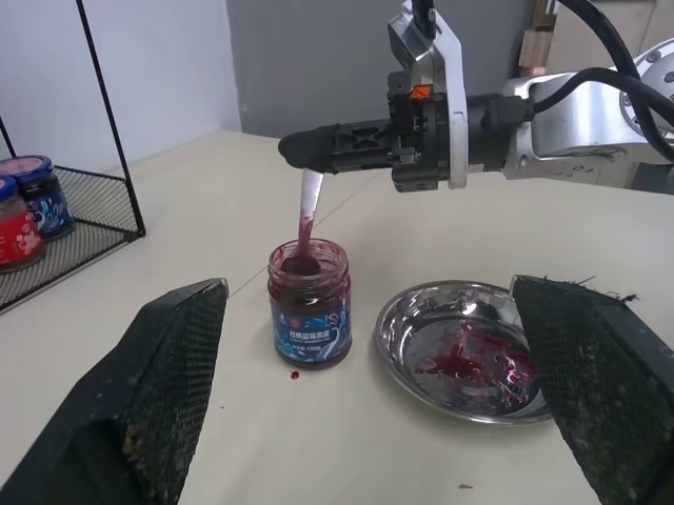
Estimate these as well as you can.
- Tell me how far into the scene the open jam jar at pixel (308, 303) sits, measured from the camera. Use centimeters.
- 27 centimeters
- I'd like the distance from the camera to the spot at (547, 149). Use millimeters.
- 230 millimeters
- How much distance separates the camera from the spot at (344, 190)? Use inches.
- 23 inches
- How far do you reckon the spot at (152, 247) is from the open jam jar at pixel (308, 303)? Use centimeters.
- 26 centimeters
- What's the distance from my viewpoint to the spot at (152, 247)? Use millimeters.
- 454 millimeters
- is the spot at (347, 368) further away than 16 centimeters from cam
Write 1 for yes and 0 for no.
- 1
